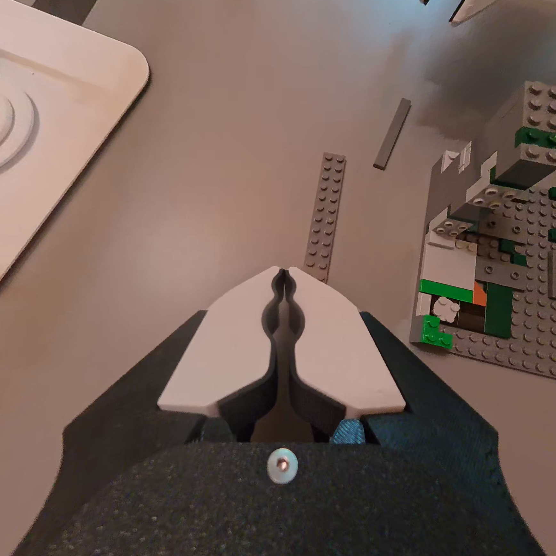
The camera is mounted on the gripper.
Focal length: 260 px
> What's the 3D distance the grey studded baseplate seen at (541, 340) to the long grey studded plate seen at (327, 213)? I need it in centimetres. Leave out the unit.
15.3
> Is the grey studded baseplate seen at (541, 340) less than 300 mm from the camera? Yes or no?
Yes.
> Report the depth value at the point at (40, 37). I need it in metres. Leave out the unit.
0.216
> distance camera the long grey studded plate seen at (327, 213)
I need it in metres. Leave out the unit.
0.178
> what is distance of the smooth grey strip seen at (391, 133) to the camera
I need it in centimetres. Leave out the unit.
19.3
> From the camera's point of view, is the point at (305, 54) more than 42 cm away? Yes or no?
No.
